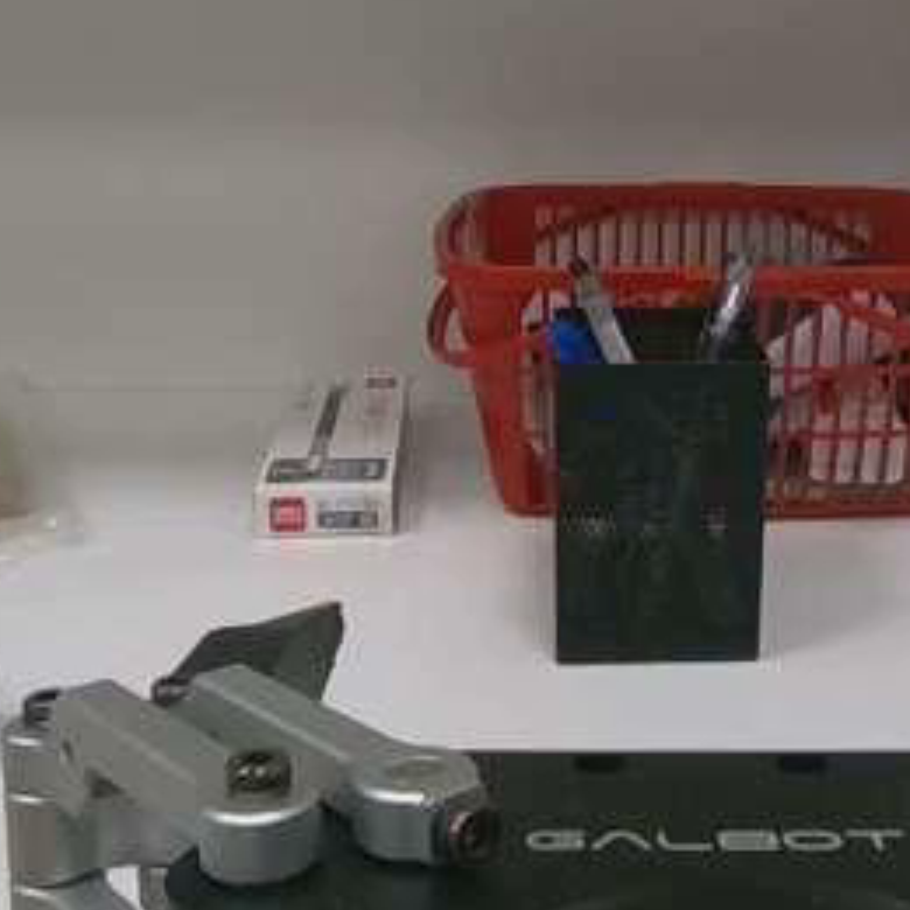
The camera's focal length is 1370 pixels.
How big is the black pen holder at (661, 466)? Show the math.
Physical span ~ 12.9 cm
Endpoints: (661, 309), (661, 659)
Apparent span = 659 - 309 = 350 px
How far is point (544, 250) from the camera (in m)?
0.708
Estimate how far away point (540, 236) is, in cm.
70.8
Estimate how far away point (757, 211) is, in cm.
71.2
